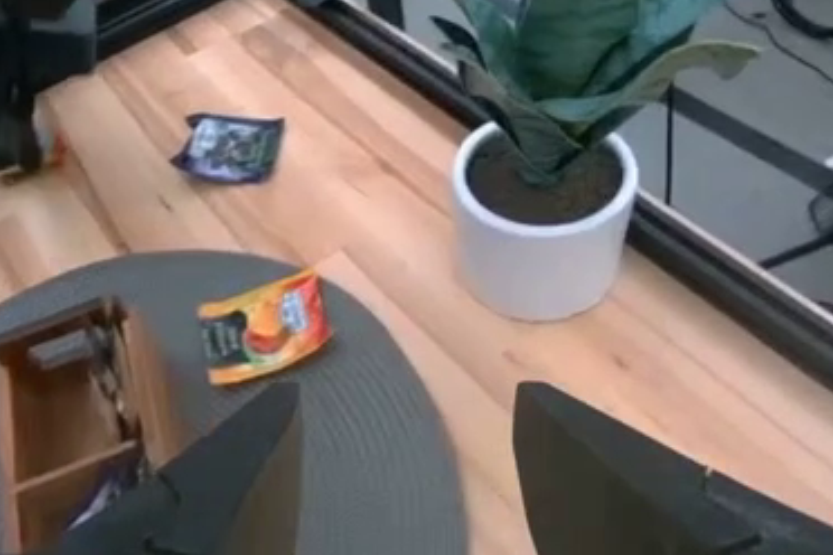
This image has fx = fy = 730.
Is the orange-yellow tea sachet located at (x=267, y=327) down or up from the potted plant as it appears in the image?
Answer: down
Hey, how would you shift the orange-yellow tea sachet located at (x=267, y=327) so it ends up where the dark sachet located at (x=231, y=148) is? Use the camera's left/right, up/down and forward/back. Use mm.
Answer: left: 38, then up: 125, then forward: 105
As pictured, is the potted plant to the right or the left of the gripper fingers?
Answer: right
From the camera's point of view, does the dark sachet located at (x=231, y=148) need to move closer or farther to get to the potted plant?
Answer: closer
